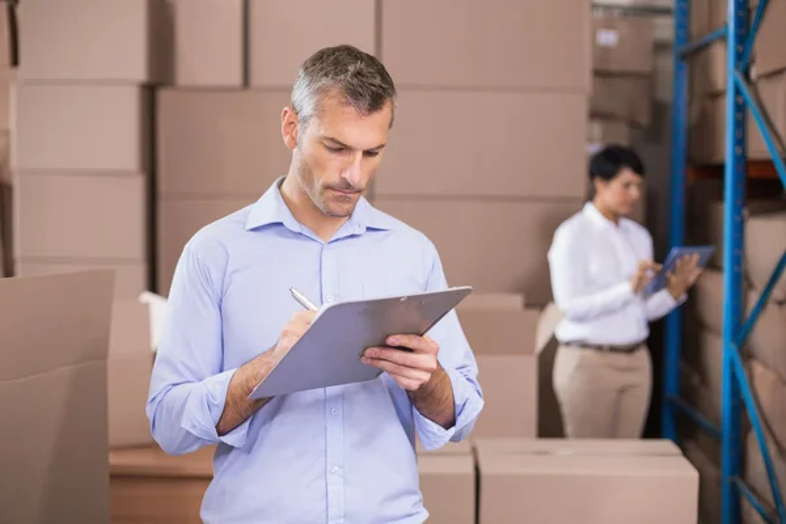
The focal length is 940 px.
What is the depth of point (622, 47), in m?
3.904
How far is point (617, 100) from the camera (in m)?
3.967
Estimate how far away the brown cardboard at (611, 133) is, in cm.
402.0
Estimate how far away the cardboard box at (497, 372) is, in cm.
272.5
